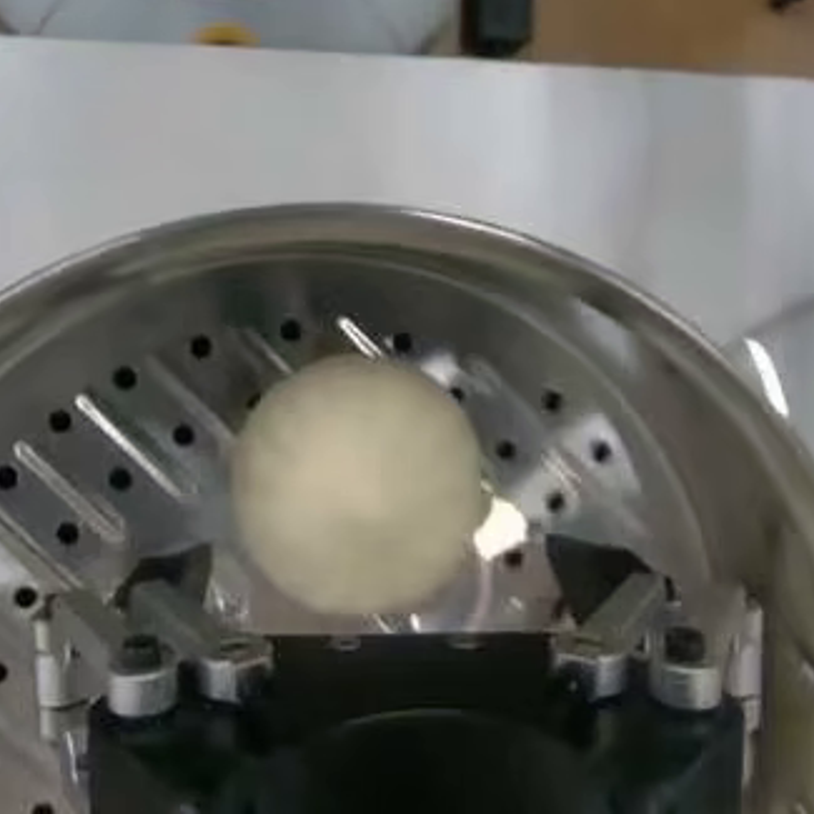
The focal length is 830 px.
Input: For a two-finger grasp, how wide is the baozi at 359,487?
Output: Roughly 7.3cm.
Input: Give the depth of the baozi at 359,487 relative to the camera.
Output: Roughly 21.3cm.
